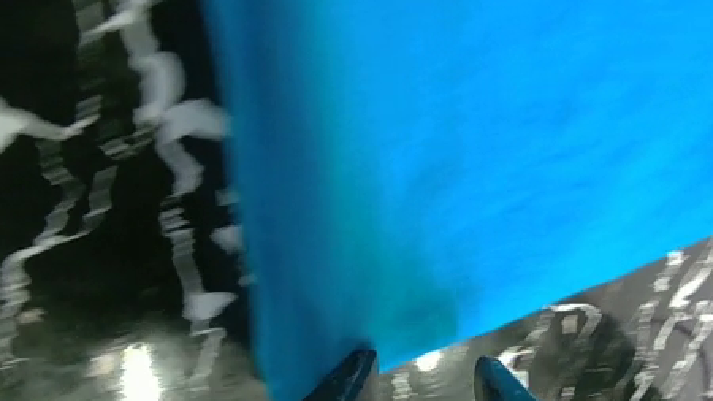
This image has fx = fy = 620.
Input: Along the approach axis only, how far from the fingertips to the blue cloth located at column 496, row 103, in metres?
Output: 0.029 metres
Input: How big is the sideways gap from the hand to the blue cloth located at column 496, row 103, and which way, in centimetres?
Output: Right: 1.5 centimetres
